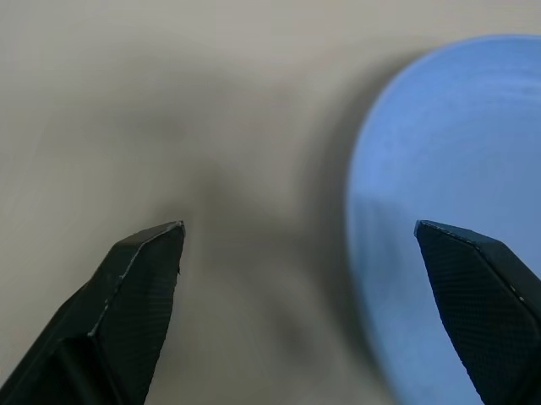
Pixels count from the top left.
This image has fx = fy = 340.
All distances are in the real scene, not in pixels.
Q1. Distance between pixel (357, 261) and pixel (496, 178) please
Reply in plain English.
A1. The estimated distance from pixel (496, 178) to pixel (357, 261) is 75 millimetres.

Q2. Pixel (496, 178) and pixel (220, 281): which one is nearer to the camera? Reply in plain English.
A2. Of pixel (496, 178) and pixel (220, 281), the one in front from the camera's view is pixel (220, 281).

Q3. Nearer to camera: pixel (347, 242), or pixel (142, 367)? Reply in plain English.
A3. In the comparison between pixel (347, 242) and pixel (142, 367), the closer to the camera is pixel (142, 367).

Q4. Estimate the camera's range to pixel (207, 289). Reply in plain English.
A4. The photo places pixel (207, 289) at a depth of 103 millimetres.

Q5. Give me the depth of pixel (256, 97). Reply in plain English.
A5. The camera depth at pixel (256, 97) is 126 millimetres.

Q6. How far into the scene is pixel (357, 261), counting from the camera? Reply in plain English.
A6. The distance from the camera to pixel (357, 261) is 107 millimetres.

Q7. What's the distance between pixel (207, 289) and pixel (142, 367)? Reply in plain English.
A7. The distance of pixel (207, 289) from pixel (142, 367) is about 34 millimetres.

